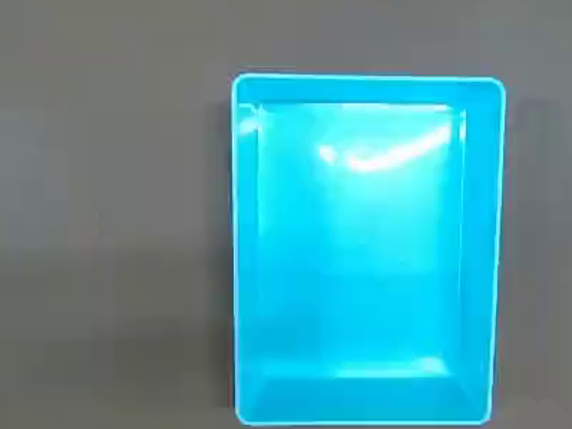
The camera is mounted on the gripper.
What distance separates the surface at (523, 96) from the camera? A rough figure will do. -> Looks like 57 centimetres.
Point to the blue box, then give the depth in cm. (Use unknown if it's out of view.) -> (364, 248), 59 centimetres
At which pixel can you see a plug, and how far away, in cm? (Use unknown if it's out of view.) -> unknown
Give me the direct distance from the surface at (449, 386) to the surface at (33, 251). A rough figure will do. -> Approximately 46 centimetres.
